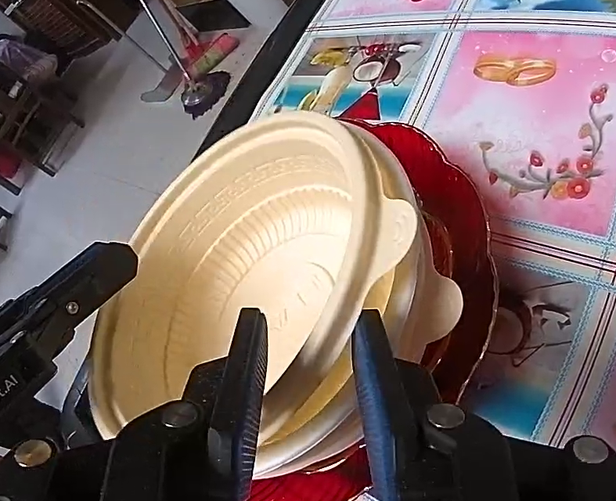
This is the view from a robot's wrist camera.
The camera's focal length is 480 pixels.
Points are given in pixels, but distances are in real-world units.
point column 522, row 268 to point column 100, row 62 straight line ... 3.83 meters
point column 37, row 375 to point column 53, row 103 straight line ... 3.27 meters
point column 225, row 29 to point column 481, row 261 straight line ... 2.39 meters
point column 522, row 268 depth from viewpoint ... 0.21 meters
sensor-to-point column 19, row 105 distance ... 2.55 meters
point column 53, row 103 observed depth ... 2.80 meters
